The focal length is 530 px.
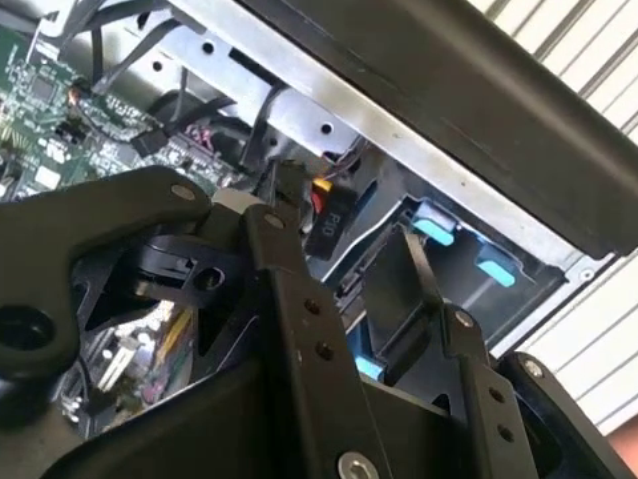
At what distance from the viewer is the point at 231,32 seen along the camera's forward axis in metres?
0.152

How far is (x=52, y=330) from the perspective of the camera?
65 millimetres

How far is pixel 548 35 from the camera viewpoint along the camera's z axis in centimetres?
30.9

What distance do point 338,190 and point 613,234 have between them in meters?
0.102

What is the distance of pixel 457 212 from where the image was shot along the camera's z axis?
196mm

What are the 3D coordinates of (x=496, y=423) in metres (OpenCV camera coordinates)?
(0.029, 0.030, 0.086)

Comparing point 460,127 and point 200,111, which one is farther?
point 200,111

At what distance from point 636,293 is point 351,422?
0.402 metres

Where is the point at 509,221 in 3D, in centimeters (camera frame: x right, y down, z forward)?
(6.6, -0.6, 18.1)

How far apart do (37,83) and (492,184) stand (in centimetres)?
26.9

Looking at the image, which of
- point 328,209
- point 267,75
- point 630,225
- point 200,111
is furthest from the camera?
point 200,111

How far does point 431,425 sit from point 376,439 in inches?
0.86

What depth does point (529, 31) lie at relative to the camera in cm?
30.9

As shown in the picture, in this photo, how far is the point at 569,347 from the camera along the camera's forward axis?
1.388 ft

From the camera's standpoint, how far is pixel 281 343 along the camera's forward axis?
3.14 inches

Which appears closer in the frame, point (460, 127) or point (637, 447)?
point (460, 127)

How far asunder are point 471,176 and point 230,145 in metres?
0.192

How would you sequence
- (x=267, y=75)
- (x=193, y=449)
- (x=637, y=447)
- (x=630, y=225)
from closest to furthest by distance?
(x=193, y=449) < (x=630, y=225) < (x=267, y=75) < (x=637, y=447)

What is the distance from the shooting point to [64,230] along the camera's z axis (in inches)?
3.19

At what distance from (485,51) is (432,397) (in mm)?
106

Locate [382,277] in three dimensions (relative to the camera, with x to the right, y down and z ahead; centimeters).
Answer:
(1.8, 1.1, 15.0)

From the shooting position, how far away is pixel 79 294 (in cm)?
9.1

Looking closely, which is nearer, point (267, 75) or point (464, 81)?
point (464, 81)
